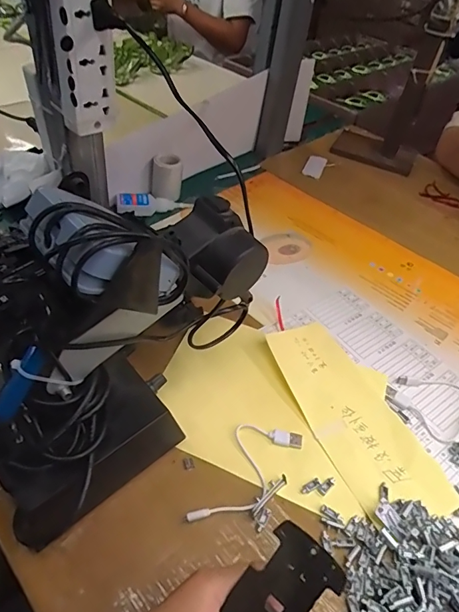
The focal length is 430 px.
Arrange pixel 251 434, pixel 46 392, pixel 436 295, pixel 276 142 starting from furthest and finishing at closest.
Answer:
pixel 276 142 > pixel 436 295 > pixel 251 434 > pixel 46 392

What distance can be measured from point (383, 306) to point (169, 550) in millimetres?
369

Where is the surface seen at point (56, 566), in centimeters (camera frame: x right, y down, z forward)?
(-13.0, 19.4, 32.7)

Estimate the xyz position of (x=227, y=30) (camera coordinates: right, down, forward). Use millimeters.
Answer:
(-8, -917, 1385)

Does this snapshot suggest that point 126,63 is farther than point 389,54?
No

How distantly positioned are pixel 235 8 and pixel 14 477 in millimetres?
1522

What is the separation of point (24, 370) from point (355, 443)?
0.980 feet

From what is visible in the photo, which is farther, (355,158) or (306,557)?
(355,158)

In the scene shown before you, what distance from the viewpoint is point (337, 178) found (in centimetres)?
77.1

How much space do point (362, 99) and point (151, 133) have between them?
72.8cm

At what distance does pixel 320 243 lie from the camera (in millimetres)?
629

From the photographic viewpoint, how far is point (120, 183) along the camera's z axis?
604mm

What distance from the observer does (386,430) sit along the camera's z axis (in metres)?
0.428

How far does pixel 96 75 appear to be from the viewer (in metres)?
0.427

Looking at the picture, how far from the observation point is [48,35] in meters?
0.416

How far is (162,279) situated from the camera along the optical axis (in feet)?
0.899

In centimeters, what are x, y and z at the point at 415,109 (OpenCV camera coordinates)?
(33.5, -35.6, 77.4)

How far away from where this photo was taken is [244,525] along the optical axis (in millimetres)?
355

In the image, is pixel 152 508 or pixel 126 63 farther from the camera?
pixel 126 63

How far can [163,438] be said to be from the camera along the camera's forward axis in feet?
1.231

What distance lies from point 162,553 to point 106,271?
23.3 centimetres

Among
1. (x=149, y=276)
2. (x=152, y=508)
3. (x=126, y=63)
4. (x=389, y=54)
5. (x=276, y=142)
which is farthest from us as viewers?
(x=389, y=54)

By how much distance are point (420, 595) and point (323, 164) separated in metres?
0.658
